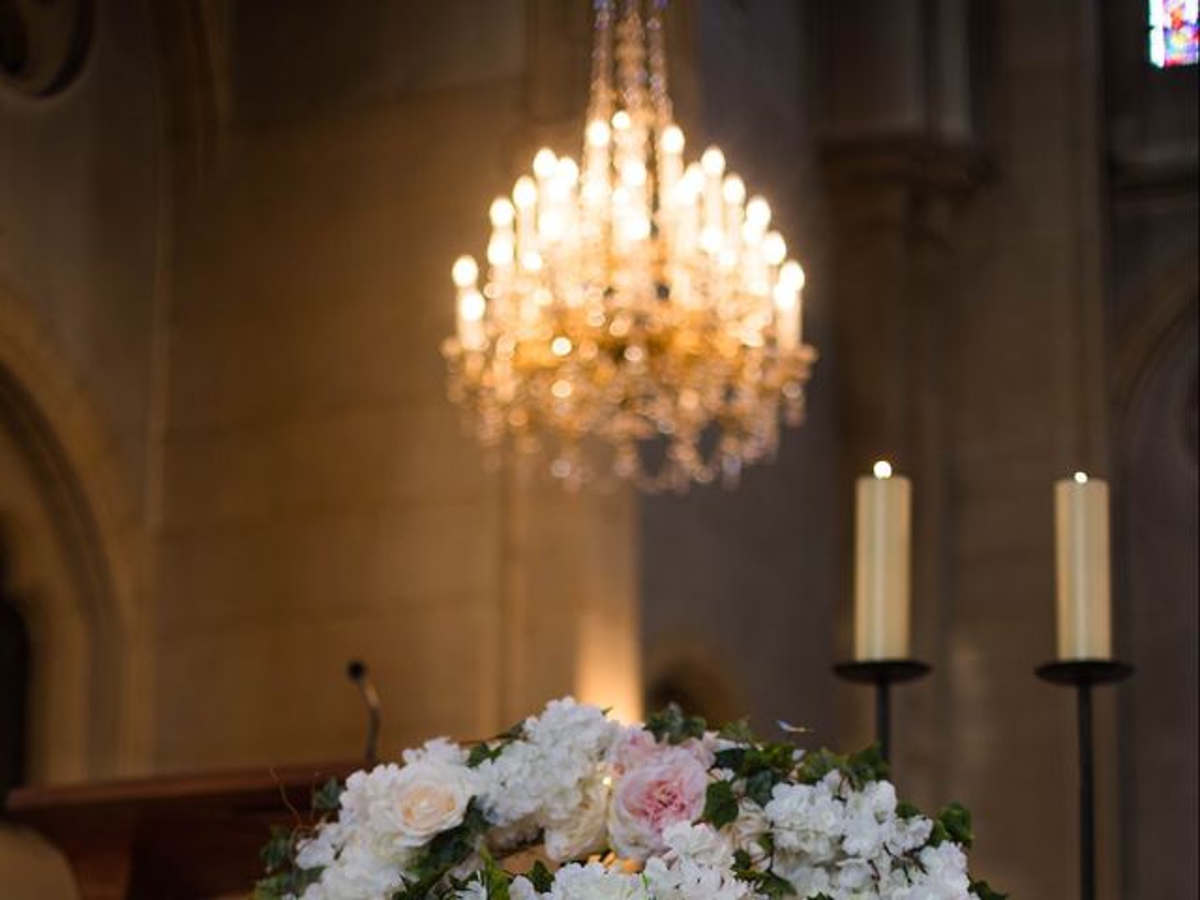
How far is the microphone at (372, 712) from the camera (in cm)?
612.5
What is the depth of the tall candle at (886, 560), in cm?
414.5
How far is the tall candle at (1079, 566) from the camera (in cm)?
428.1
